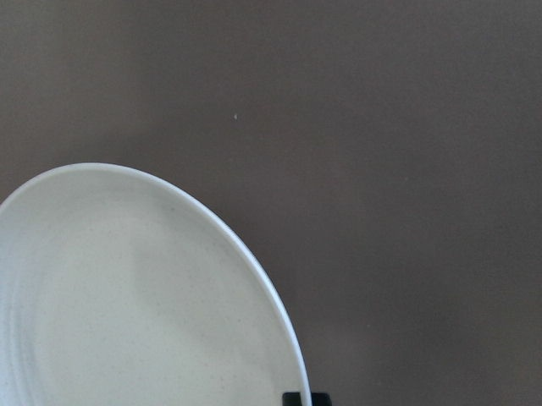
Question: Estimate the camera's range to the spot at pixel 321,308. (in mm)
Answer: 193

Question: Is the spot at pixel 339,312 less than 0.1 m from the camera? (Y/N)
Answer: N

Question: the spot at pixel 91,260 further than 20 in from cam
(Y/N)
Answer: N

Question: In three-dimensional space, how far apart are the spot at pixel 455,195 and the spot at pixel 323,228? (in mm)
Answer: 60

